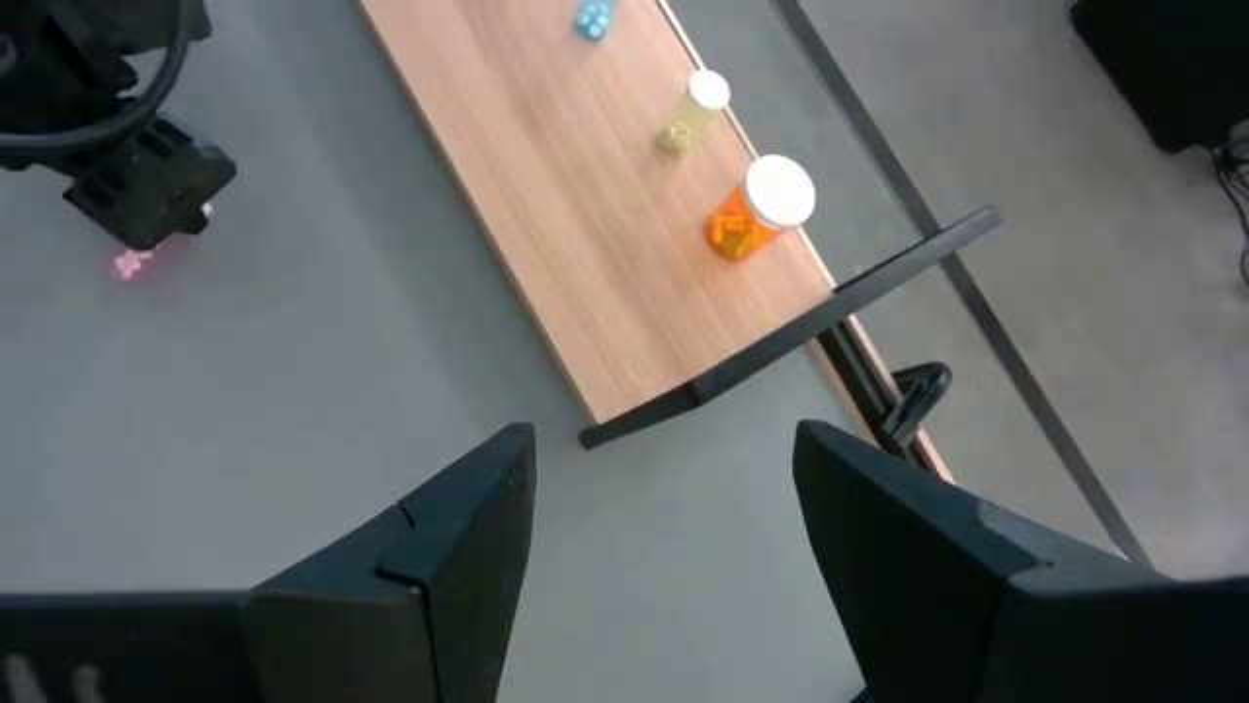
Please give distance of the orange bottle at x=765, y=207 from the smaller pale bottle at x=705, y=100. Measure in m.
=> 0.074 m
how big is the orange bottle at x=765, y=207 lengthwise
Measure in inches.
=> 2.8 in
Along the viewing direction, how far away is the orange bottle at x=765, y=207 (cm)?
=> 36.3 cm
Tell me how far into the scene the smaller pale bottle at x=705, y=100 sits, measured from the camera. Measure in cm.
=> 37.5 cm
